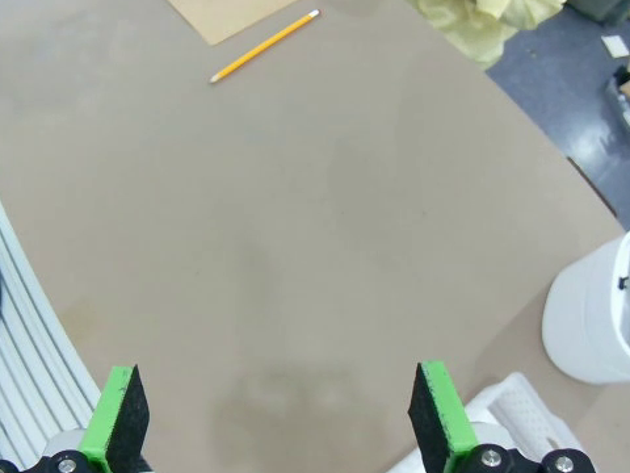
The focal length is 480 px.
1. How far is the spot at (147,317) from where the picture was taken? Measure in centimetres. Number only.
46.5
2. Can you tell how far the spot at (629,300) is from the camera? Measure in centimetres. Number only.
46.0
3. What's the depth to the spot at (613,22)? Measure in centimetres. Number only.
182.8
4. Is the spot at (63,348) nearer to the camera than the spot at (163,235), or the other way round?
spot at (163,235)
5. What distance is there between the spot at (147,317) and the spot at (63,348)? Measure in centimetres. Number only.
21.5
6. Quick one: depth of the spot at (26,25)? Measure in centimetres. Number only.
58.9
7. how far is it the spot at (163,235) to the spot at (629,300)
Measure in centimetres. Number only.
52.9
8. From where this photo was taken, how far away is the spot at (512,116)? Measure in centimetres. Number only.
55.9
